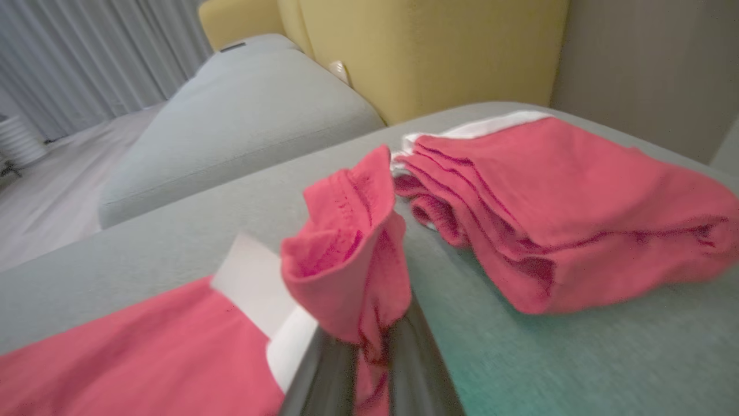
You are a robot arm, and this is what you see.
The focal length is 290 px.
### The spot at pixel (78, 259): more than 0.49 m from the lens or not? Yes or no?
no

### Please report the distance between the lens and the spot at pixel (206, 275). Give it in metres. Use a full sentence.
In this image, the depth of the spot at pixel (206, 275) is roughly 0.196 m.

### Depth ordering question: the spot at pixel (62, 162) in front of the spot at pixel (425, 37) relative to the camera? Yes or no?
no

### Okay, how far behind the spot at pixel (675, 242) does the spot at pixel (250, 115) sit in metres? Use a full sentence.
The camera's distance to the spot at pixel (250, 115) is greater than its distance to the spot at pixel (675, 242) by 0.430 m.

### Calculate the distance from the spot at pixel (78, 259) to the spot at pixel (614, 184). Give it in metres. Reply in plain English.
Straight-line distance, the spot at pixel (78, 259) to the spot at pixel (614, 184): 0.423 m.

### Can you tell how far the spot at pixel (614, 184) is from the camera in metres? Use a full sentence.
Seen from the camera, the spot at pixel (614, 184) lies at a depth of 0.148 m.

